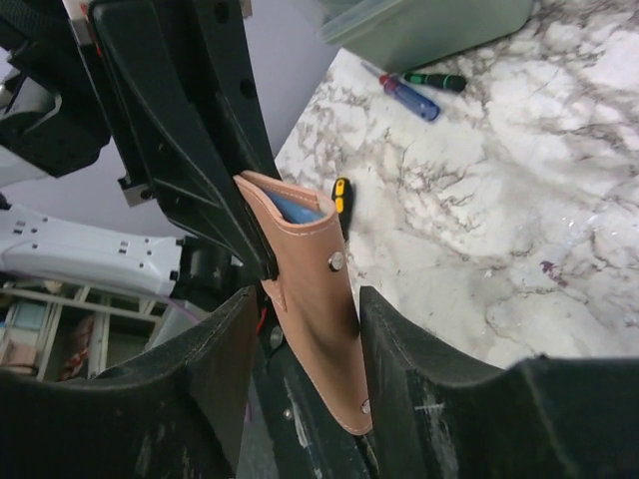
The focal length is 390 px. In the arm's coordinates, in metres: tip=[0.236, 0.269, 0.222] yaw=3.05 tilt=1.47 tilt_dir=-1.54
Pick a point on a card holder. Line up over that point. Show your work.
Card holder: pixel (312, 294)
Going straight down, the gripper lands at: (307, 293)
Error right in the image: about 0.011 m
Error up in the image: about -0.006 m
Image right, in the arm's axes = (cos(yaw), sin(yaw)) = (cos(3.05), sin(3.05)) = (-0.996, 0.091)
Image up, in the arm's axes = (-sin(yaw), cos(yaw)) = (-0.091, -0.996)
Move = error right * image right + error up * image up = 0.011 * (-0.996, 0.091) + (-0.006) * (-0.091, -0.996) = (-0.010, 0.007) m
New position = tip + move = (0.236, 0.269) + (-0.010, 0.007) = (0.226, 0.276) m
Length of the move = sqrt((-0.010)^2 + 0.007^2) = 0.012 m
Lined up to begin with (within 0.02 m)? 0.012 < 0.02, so yes
